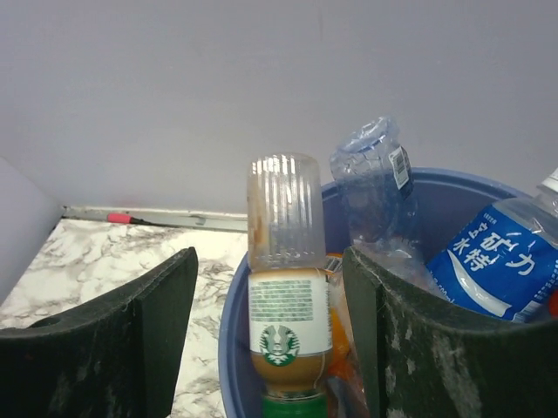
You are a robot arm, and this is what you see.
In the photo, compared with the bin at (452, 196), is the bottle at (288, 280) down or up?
Down
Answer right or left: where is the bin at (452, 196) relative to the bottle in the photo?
Right
